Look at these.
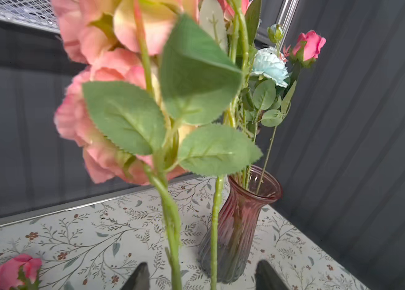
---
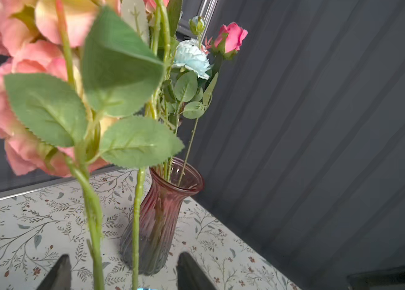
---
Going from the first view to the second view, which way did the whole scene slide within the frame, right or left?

left

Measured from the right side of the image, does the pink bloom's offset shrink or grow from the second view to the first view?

shrink

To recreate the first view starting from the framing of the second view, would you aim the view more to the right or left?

left

